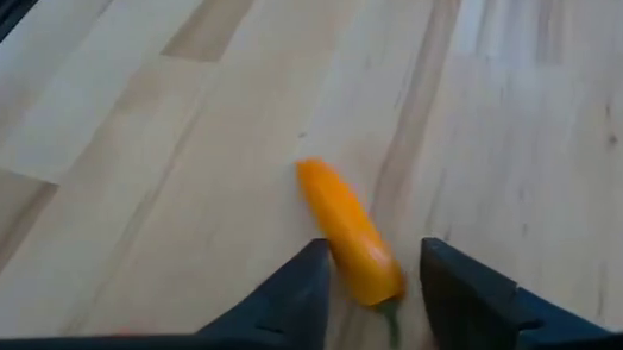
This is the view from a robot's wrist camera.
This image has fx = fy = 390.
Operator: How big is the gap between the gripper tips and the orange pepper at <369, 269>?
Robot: 0.7 centimeters, roughly.
